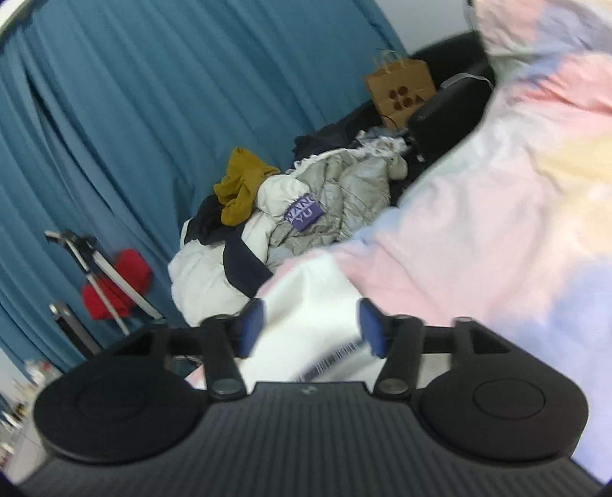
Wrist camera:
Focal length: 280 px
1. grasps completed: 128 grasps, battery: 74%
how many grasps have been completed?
128 grasps
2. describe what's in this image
A black two-fingered gripper points at a bed with pastel bedding, with a pile of clothes behind it, blue curtains and a brown paper bag on a black chair.
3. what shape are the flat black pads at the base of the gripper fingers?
round, like discs
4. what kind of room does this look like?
a bedroom
5. Is the surface at (94, 139) more in the foreground than the pastel quilt at (497, 214)? (yes/no)
no
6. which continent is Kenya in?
Kenya is in Africa.
